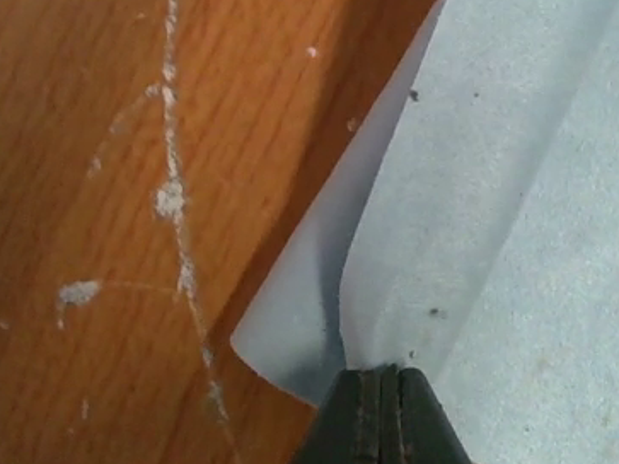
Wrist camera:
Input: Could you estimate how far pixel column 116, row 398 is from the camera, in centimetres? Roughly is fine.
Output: 11 centimetres
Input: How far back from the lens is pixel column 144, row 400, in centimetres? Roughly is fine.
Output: 11 centimetres
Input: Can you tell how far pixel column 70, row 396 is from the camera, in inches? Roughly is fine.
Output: 5 inches
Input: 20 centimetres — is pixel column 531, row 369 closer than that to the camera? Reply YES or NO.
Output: YES
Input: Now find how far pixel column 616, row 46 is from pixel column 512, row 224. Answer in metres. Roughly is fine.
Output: 0.03 metres
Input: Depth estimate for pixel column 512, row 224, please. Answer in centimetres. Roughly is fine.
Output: 11 centimetres
